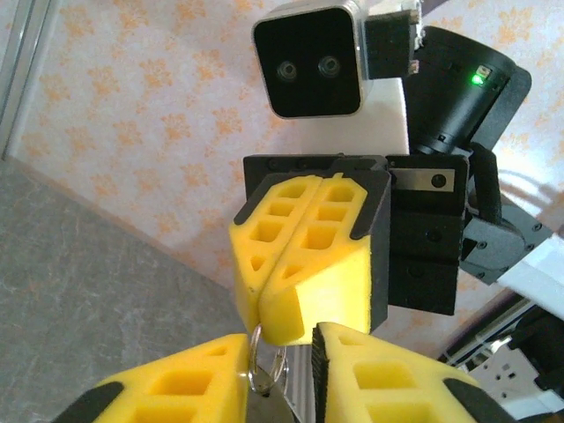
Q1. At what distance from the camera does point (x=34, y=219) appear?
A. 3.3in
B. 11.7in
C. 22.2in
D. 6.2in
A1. C

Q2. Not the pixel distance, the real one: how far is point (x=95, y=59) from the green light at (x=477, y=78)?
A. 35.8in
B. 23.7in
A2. B

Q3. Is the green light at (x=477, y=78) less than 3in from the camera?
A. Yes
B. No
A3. B

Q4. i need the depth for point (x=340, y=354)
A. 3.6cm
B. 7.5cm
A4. B

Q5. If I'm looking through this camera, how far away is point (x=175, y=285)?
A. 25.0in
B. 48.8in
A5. A

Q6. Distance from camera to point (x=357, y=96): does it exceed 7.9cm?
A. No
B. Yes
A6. B

